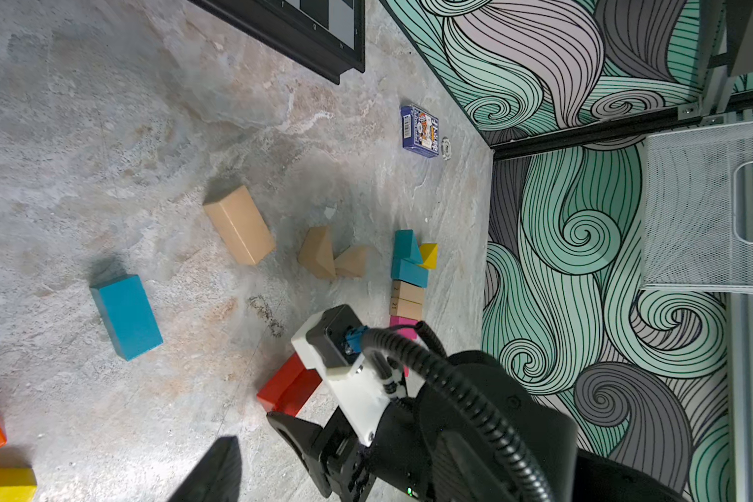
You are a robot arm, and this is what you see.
Robot, how far are your fingertips from the red block at [290, 386]? Report lengths in mm. Answer: 236
how far away is the small teal block at [120, 296] from the camera in this shot
Report lengths in mm. Answer: 219
How far left or right of the fingertips is the tan block at [241, 228]? Report lengths in mm. Answer: left by 79
What distance along the pointing axis separates the jaws from the tan block at [241, 228]? Report lengths in mm. Answer: 198
